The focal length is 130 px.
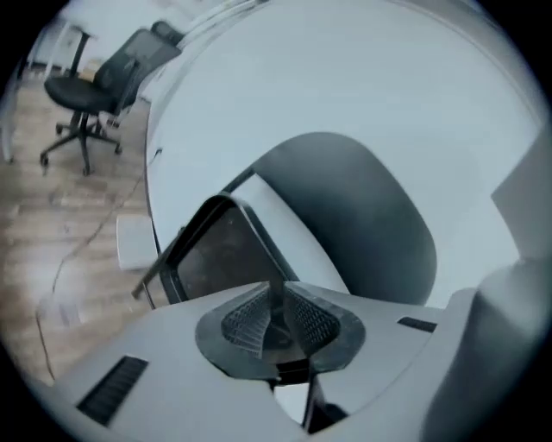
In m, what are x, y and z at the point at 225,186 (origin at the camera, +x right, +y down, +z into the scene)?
(-0.145, -0.093, 0.353)

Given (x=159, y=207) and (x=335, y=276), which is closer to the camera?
(x=335, y=276)

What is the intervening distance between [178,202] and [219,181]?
27.5 cm

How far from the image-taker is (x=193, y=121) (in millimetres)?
442

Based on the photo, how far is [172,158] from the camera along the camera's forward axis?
51.2 cm

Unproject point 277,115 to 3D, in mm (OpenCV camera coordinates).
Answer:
(3, -273, 288)

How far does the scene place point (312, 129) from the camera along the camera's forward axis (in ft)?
0.840

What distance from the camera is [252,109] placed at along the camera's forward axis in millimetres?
317

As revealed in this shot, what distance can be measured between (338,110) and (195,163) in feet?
1.600

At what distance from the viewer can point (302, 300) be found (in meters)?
0.080

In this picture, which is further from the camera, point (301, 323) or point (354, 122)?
point (354, 122)

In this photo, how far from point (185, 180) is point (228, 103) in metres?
0.338

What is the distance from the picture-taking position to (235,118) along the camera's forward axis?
343 millimetres

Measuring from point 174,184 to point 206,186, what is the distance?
0.261 metres

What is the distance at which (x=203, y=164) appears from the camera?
40.1cm

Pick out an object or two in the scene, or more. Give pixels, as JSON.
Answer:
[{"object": "folding chair", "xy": [346, 215]}, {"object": "white wall", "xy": [362, 78]}]

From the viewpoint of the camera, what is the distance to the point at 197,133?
0.424 meters

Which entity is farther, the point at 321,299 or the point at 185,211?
the point at 185,211
